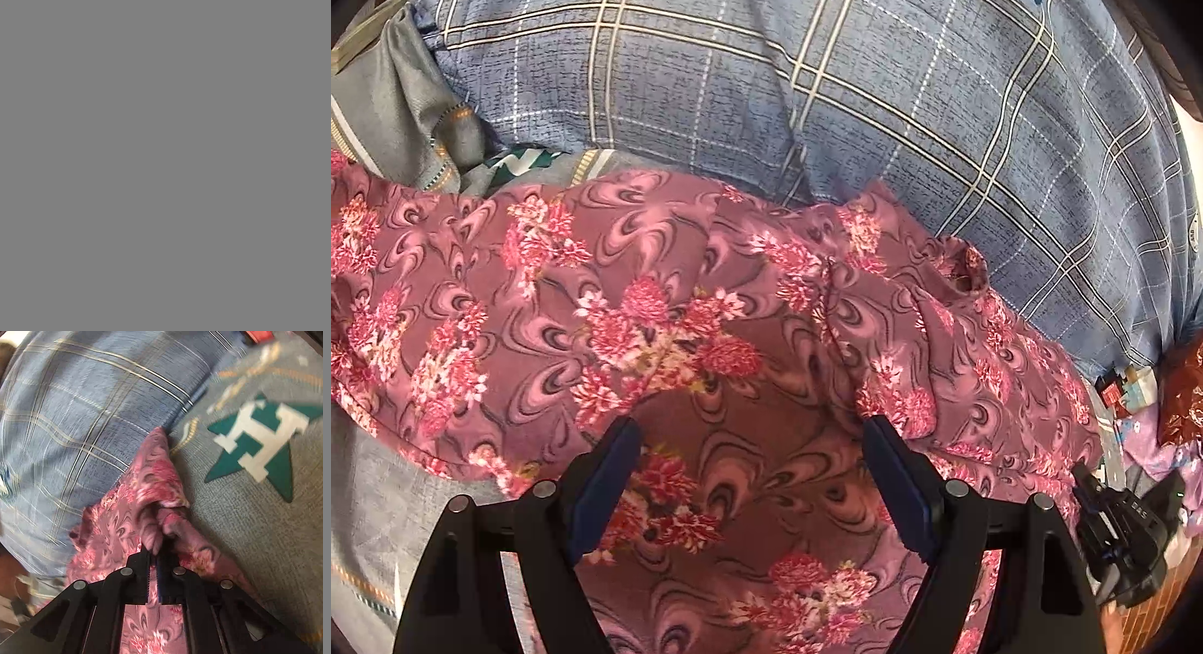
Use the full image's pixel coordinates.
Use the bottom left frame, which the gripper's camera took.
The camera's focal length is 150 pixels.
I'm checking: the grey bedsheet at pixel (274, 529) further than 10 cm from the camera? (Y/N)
N.
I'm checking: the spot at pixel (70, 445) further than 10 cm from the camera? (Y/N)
Y.
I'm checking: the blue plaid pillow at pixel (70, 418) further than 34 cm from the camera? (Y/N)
N.
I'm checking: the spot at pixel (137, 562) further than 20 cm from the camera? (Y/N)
N.
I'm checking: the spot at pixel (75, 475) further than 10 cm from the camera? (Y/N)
Y.
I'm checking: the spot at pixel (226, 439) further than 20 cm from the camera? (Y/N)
N.
